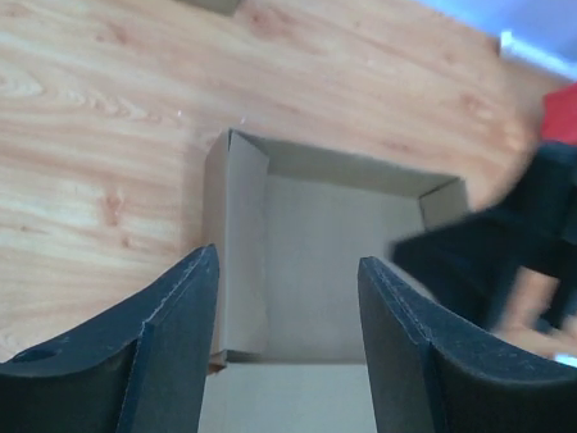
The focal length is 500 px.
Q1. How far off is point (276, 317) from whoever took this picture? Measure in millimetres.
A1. The z-distance from the camera to point (276, 317) is 447 mm.

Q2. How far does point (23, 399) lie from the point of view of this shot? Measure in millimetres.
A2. The camera sees point (23, 399) at a depth of 47 mm.

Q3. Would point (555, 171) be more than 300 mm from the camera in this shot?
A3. no

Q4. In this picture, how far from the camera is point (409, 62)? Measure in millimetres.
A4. Along the camera's viewing axis, point (409, 62) is 649 mm out.

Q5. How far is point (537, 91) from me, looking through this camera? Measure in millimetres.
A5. The distance from the camera to point (537, 91) is 754 mm.

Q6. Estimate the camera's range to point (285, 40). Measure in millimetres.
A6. The picture puts point (285, 40) at a depth of 568 mm.

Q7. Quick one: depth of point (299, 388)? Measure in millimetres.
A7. In camera coordinates, point (299, 388) has a depth of 377 mm.

